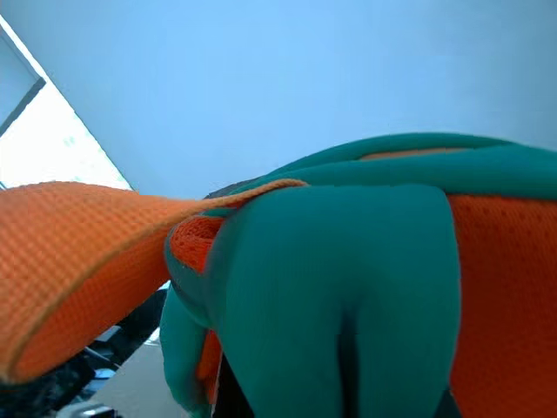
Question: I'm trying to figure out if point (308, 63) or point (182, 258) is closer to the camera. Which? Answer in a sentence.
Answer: Of point (308, 63) and point (182, 258), the one in front from the camera's view is point (182, 258).

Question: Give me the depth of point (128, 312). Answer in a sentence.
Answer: The range from the camera to point (128, 312) is 3 inches.

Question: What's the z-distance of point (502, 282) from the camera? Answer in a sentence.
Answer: The photo places point (502, 282) at a depth of 3 inches.

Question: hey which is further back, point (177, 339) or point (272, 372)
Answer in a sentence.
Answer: Checking point (177, 339) against point (272, 372), the farther from the camera turns out to be point (177, 339).

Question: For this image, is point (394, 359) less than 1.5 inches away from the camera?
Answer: No.

